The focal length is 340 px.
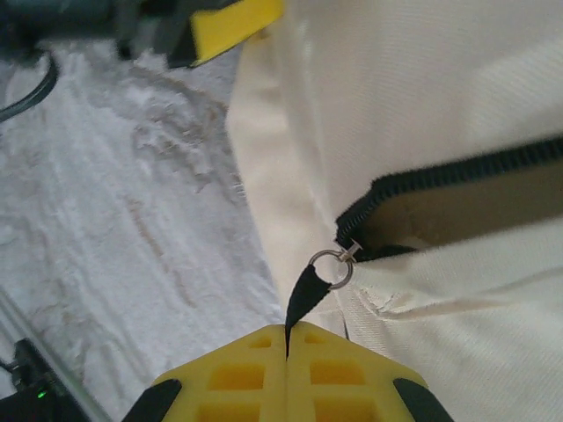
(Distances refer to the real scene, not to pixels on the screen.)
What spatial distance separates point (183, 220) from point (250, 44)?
0.138 m

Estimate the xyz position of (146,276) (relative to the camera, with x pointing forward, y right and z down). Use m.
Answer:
(0.300, -0.119, 0.057)

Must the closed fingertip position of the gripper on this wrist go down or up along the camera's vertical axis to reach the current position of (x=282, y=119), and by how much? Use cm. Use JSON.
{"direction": "up", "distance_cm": 9.0}

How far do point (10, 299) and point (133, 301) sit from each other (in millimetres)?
287

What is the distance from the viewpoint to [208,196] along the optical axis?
255 millimetres

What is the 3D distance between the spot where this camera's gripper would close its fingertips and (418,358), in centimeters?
9.6

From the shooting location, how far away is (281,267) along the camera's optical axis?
8.44 inches

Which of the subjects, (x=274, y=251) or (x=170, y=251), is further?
(x=170, y=251)

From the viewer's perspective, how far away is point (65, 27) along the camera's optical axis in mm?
122

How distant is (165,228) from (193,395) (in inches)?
9.39

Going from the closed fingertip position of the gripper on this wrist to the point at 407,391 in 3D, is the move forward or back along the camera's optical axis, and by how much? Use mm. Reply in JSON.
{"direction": "back", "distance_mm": 35}

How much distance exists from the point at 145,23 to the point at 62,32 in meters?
0.032

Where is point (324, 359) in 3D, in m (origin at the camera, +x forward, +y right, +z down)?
(0.071, 0.009, 0.031)

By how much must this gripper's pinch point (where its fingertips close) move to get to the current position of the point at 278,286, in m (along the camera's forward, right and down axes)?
(0.126, -0.004, 0.012)

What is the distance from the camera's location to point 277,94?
20.3cm

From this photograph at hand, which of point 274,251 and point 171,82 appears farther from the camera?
point 171,82

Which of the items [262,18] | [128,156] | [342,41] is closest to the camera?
[342,41]

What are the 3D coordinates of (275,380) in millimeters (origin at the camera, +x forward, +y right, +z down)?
(63, -1, 31)

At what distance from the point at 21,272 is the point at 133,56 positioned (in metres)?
0.426

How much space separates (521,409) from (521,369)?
17 mm

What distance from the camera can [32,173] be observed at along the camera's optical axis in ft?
1.384

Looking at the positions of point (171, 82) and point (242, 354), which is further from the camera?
point (171, 82)

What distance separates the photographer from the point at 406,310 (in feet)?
0.516

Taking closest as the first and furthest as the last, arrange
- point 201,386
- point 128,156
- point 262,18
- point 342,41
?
1. point 201,386
2. point 342,41
3. point 262,18
4. point 128,156

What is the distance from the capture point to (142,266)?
0.303 m

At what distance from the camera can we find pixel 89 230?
0.351 m

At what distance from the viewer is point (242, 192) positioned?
0.237 meters
